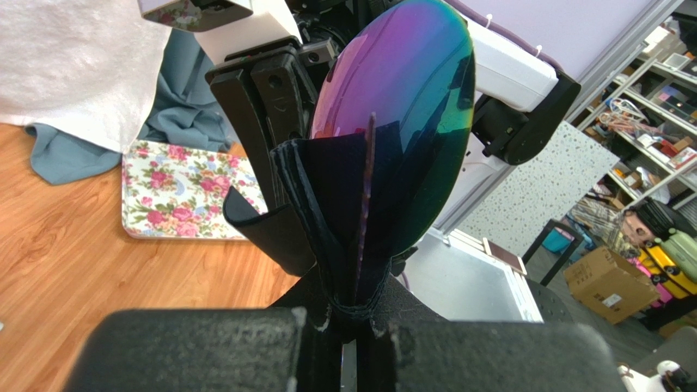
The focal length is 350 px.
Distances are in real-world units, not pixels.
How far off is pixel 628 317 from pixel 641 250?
2.625 feet

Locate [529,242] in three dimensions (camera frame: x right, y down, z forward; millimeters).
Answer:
(1370, 336, 2737)

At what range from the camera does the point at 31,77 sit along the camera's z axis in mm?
479

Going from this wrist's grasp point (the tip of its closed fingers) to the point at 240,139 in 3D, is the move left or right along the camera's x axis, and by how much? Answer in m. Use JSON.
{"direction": "left", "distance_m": 0.066}

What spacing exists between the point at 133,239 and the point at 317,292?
0.510 m

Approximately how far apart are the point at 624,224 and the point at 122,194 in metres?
4.466

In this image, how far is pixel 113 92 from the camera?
541 millimetres

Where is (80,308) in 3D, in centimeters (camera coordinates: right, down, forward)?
(-31.4, 12.6, 40.2)

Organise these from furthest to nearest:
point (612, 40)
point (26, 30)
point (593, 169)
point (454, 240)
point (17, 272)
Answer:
1. point (593, 169)
2. point (454, 240)
3. point (612, 40)
4. point (26, 30)
5. point (17, 272)

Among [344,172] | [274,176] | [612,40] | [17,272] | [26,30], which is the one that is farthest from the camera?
[612,40]

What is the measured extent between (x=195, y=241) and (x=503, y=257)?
86.2 centimetres

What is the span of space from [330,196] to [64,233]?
526 mm

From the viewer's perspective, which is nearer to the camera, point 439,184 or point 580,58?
point 439,184

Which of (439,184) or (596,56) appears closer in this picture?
(439,184)

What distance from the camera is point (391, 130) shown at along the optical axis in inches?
3.19

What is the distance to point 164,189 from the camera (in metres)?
0.578

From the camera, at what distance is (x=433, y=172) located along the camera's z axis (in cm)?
8.4

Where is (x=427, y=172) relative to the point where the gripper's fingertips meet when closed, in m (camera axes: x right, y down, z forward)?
(0.018, -0.025, -0.066)

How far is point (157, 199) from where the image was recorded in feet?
1.830

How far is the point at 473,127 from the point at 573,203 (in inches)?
98.54

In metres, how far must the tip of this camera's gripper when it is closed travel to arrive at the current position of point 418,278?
0.655

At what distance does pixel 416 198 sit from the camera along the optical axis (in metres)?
0.084

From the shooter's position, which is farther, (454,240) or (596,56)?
(454,240)

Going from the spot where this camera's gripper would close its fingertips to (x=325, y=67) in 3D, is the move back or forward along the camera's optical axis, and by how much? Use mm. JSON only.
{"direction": "forward", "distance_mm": 55}

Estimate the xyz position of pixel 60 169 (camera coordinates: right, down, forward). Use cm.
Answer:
(-42.3, -4.4, 50.5)

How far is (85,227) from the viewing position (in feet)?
1.545

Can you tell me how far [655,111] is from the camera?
4.010 meters
